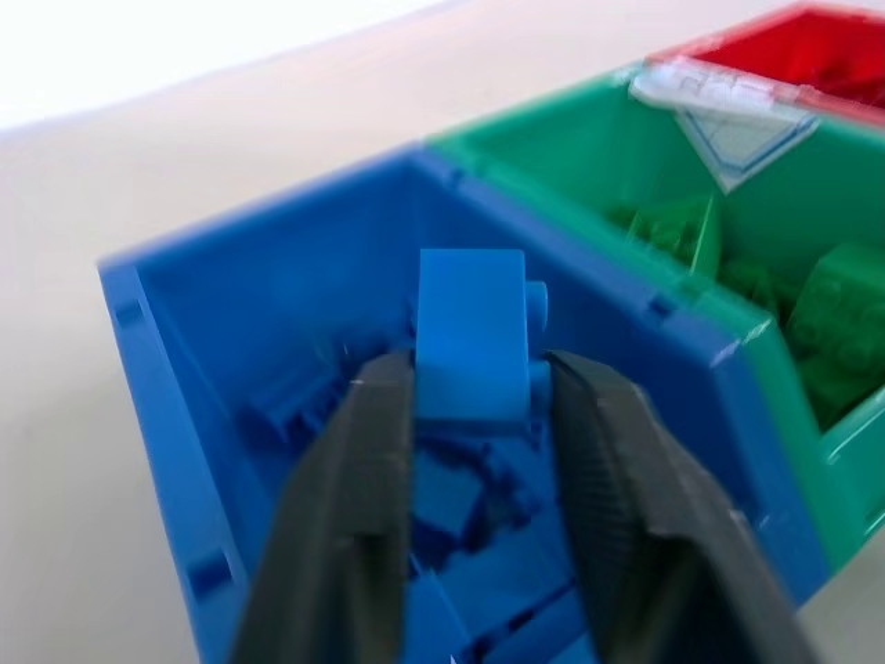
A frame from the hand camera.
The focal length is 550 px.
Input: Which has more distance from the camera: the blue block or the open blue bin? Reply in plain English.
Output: The open blue bin is further.
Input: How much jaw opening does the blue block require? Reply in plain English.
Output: About 1.9 cm, judging by the image.
